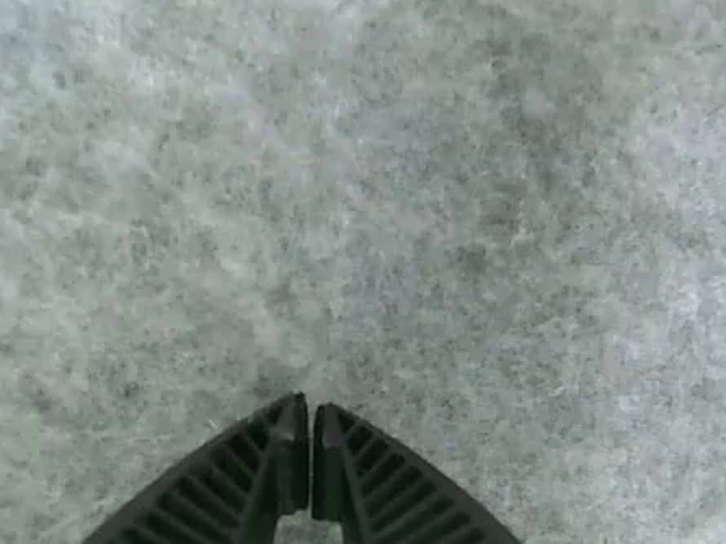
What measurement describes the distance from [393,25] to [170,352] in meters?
0.071

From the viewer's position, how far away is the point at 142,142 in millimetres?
125

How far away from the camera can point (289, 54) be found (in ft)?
0.435

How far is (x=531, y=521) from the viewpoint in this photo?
0.462 ft

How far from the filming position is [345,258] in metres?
0.133

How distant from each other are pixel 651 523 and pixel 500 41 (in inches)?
3.87

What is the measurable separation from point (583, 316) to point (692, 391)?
0.029 metres

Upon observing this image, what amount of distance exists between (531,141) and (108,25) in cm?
7.9

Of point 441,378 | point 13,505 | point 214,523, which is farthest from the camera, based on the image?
point 441,378

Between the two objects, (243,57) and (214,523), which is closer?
(214,523)

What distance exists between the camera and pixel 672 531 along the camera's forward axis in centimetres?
14.8

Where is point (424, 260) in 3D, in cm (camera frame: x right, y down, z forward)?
(1.1, -0.2, 13.7)

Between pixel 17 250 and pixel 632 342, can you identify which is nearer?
pixel 17 250

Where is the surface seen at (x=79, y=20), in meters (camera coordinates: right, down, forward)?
(-0.047, -0.042, 0.124)

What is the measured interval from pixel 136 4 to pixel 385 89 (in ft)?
0.149

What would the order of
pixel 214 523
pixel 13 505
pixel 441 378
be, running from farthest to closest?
pixel 441 378 → pixel 13 505 → pixel 214 523

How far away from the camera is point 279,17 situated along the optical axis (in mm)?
132

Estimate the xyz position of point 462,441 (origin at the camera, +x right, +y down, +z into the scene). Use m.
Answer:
(0.019, 0.032, 0.138)

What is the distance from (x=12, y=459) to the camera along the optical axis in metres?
0.118

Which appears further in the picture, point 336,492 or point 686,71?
point 686,71

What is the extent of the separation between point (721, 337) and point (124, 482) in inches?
4.69

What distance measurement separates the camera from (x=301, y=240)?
0.431 ft

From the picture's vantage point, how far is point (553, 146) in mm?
145
